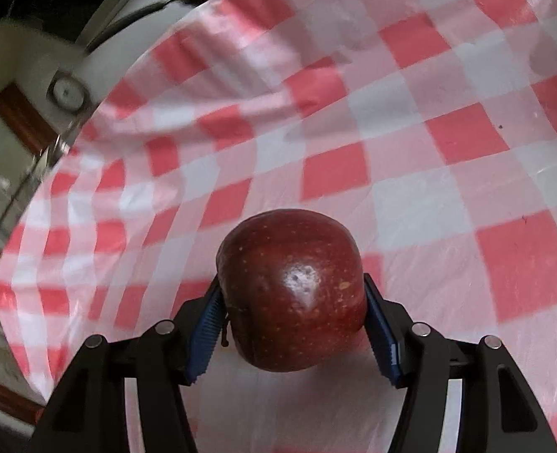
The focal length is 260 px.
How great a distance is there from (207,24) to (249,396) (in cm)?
29.5

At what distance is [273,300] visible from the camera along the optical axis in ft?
0.266

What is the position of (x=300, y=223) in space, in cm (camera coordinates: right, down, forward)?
(0.8, -0.1, 9.3)

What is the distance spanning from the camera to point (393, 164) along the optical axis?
0.560ft

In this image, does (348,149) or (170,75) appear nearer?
(348,149)

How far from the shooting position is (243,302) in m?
0.085

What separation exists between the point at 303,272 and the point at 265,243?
16mm

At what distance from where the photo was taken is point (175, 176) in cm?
32.5

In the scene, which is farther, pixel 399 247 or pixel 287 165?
pixel 287 165

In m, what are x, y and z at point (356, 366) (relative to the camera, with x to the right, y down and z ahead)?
(0.037, 0.069, 0.108)

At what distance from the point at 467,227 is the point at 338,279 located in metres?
0.092

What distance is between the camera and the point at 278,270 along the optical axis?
83mm

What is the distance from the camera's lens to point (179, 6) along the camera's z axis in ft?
1.879

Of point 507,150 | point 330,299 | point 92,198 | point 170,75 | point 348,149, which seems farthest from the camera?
point 92,198

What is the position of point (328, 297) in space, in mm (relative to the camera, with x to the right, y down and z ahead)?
(17, 24, 83)

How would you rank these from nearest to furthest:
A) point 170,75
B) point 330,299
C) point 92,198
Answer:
point 330,299
point 170,75
point 92,198

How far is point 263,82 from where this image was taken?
0.237m

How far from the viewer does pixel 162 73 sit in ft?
0.757

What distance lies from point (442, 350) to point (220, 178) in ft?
0.877

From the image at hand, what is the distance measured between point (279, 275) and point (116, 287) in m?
0.299

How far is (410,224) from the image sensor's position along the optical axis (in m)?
0.138

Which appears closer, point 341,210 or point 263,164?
point 341,210

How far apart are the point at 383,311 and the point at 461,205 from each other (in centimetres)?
9.2
